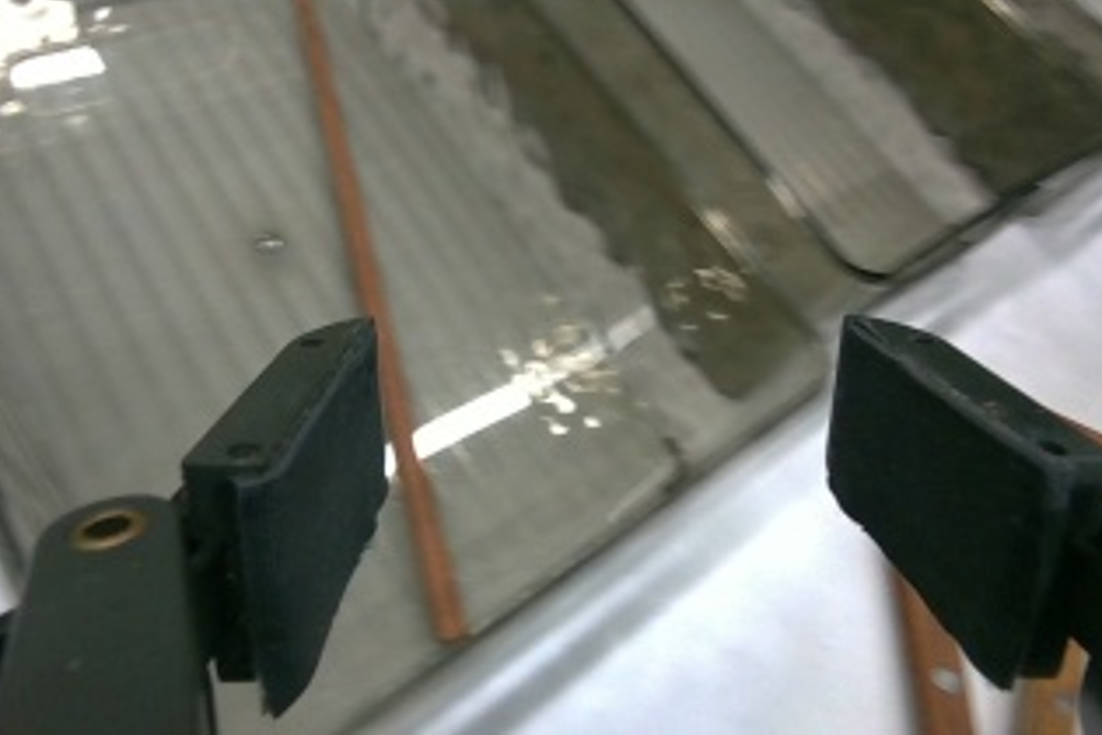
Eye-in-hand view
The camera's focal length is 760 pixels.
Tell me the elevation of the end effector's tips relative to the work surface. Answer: 0.111 m.
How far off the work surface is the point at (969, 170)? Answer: 0.021 m.
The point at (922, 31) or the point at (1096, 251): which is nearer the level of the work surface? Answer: The point at (1096, 251).
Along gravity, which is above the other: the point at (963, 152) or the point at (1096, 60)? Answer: The point at (1096, 60).
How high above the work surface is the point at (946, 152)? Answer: 0.020 m.
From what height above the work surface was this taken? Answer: 0.207 m.
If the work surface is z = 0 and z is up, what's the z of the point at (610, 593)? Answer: 0.000 m.
